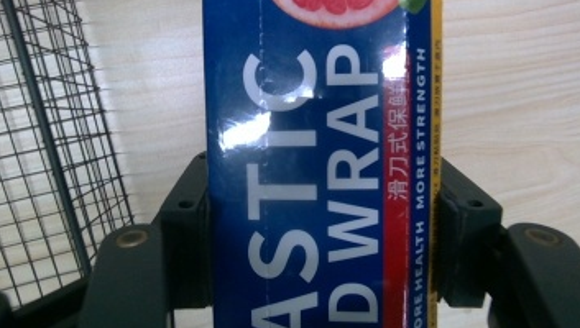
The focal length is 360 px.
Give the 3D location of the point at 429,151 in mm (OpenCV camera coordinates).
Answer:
(29, -3, 74)

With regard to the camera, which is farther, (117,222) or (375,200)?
(117,222)

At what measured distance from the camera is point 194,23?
0.206 metres

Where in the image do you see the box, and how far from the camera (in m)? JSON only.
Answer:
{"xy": [319, 158], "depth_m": 0.072}

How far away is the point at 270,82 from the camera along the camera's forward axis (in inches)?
2.79

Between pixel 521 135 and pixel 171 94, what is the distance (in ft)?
0.782

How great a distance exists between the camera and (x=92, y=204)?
212 millimetres

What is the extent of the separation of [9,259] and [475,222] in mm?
252

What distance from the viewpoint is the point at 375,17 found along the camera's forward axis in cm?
6.9

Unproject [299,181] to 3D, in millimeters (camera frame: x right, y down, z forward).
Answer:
(2, 3, 72)

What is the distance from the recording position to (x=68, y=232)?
21.5 cm

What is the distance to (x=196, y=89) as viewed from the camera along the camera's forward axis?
0.211 meters

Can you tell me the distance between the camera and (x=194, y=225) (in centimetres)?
7.1

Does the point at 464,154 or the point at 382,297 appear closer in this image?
the point at 382,297

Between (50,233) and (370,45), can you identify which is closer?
(370,45)

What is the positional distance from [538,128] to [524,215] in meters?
0.063

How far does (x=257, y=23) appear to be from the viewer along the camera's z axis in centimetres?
6.9

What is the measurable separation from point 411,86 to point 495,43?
8.39 inches
